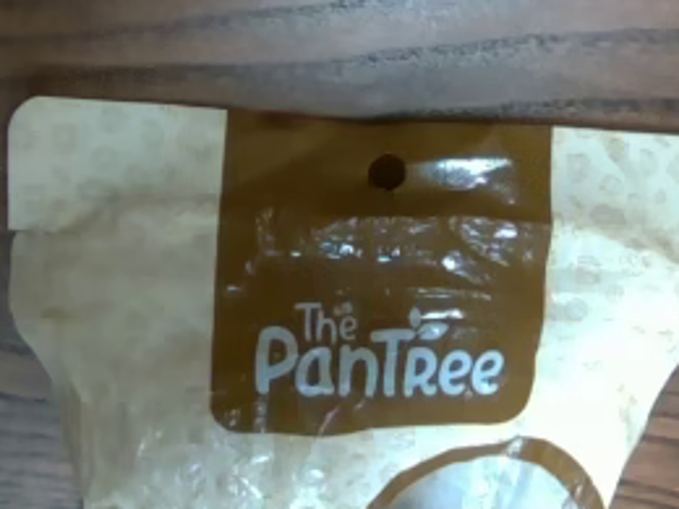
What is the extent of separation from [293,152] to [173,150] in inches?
0.96

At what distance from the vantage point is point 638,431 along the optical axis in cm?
20.9

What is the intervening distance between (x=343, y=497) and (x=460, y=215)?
2.55 inches

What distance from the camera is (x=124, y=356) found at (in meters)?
0.173

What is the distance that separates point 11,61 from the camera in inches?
6.93

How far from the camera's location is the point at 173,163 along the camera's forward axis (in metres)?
0.172

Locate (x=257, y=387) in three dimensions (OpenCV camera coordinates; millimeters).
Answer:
(-17, 27, 173)

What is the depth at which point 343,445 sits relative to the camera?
0.584 ft

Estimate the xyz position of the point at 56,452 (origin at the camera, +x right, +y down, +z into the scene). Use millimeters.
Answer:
(-70, 49, 210)

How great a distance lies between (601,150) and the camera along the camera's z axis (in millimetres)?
183

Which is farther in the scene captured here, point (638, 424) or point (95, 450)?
point (638, 424)

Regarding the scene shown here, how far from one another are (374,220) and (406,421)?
4.3cm

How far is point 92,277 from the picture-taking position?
172mm

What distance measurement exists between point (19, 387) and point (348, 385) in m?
0.083

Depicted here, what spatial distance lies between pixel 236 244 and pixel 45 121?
4.6 cm

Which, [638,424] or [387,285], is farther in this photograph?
[638,424]

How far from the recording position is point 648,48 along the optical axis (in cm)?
19.0

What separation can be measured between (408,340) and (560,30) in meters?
0.076

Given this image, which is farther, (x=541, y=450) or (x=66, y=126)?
(x=541, y=450)

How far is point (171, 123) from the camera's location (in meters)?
0.173

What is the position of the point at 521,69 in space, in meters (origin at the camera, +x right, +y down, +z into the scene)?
(0.040, -0.041, 0.188)
